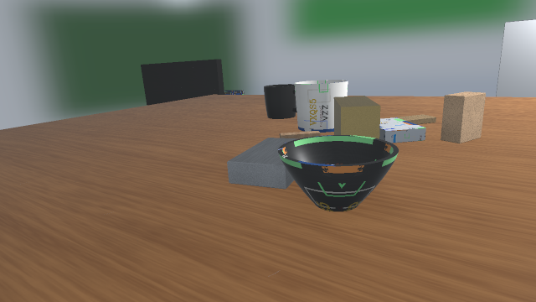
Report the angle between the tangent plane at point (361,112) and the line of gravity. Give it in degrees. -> 0
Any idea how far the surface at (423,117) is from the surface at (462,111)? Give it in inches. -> 6
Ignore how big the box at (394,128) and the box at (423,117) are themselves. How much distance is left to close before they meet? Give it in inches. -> 1
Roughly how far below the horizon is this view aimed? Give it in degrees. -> 15
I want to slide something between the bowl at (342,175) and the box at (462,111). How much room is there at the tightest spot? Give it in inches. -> 9
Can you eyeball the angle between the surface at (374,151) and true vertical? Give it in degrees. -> 26
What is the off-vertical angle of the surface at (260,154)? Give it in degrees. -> 90
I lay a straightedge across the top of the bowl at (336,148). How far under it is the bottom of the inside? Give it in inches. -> 2
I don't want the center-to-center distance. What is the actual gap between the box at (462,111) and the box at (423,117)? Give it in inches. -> 4
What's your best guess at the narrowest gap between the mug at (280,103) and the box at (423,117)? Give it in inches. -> 7
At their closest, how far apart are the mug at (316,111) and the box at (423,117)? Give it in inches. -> 4
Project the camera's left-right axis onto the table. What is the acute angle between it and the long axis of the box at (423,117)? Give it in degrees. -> 13
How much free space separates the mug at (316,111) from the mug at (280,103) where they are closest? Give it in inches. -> 1
